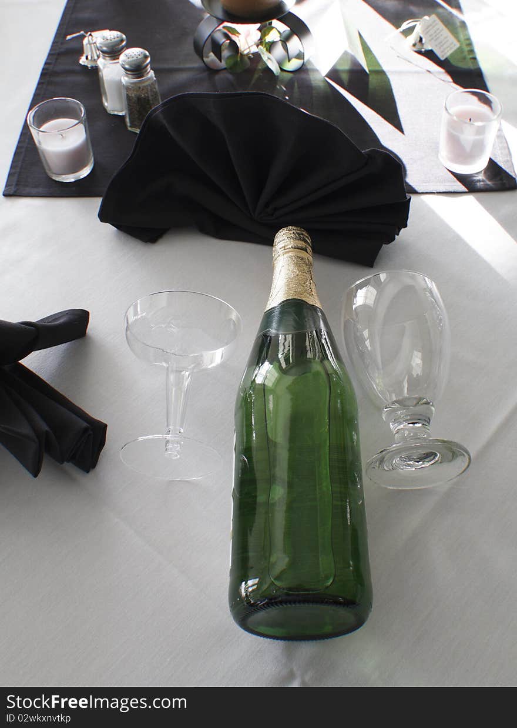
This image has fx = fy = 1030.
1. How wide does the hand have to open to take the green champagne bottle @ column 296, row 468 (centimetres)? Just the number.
8.4
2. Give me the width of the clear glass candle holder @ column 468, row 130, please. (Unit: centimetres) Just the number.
5.2
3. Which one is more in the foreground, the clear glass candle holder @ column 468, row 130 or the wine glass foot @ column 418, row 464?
wine glass foot
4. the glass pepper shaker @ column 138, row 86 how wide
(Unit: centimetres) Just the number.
3.3
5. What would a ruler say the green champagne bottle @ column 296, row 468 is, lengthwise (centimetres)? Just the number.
27.5
